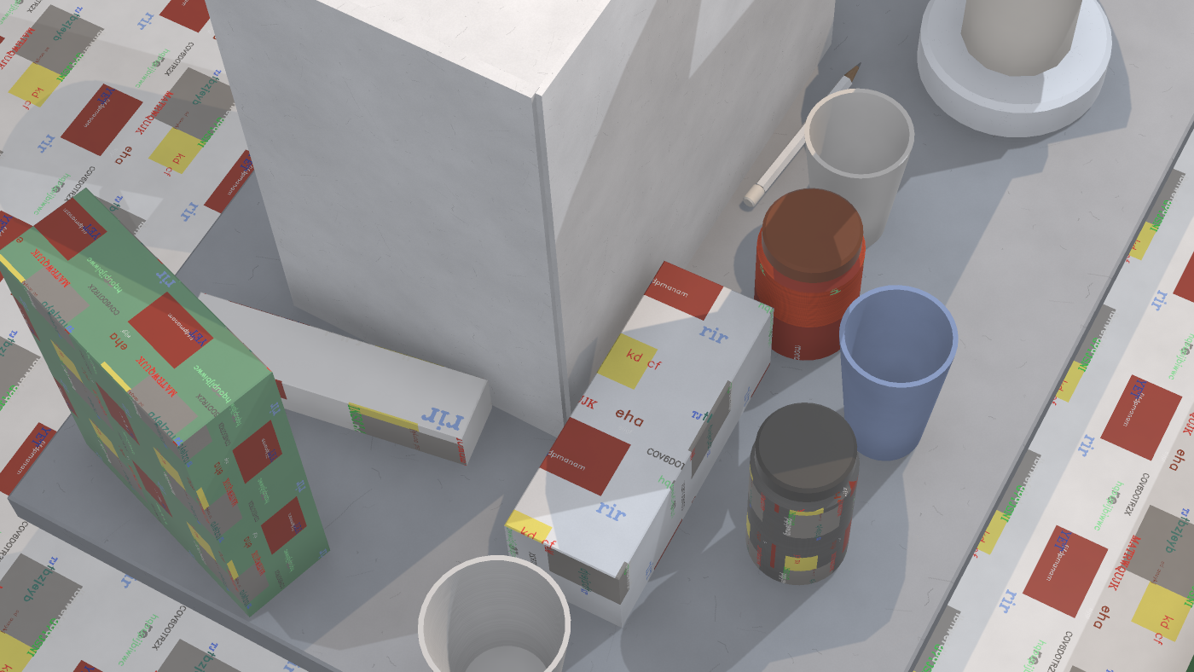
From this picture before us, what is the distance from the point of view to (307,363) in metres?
1.358

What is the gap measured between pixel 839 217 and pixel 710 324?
0.098m

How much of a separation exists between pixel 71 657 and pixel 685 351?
3.250 ft

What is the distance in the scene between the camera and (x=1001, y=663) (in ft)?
6.761

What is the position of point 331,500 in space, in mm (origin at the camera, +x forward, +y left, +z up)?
(1353, 159, -98)

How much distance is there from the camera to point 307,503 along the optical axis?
127.3 centimetres

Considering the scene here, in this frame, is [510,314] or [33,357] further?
[33,357]

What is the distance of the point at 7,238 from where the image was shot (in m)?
2.331

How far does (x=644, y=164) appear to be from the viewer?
125.4cm

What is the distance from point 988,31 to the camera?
1.425 metres

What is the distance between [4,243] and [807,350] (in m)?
1.213

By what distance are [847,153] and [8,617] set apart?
1066 millimetres

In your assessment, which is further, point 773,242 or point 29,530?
point 29,530

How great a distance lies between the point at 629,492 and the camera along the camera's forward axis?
4.173ft

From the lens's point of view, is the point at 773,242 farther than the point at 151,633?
No

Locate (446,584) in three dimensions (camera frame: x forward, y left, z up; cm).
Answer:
(122.3, 8.2, -13.5)

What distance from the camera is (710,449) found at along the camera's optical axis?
1.328 metres

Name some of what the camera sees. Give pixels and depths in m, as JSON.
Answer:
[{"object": "box", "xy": [168, 399], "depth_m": 1.141}]
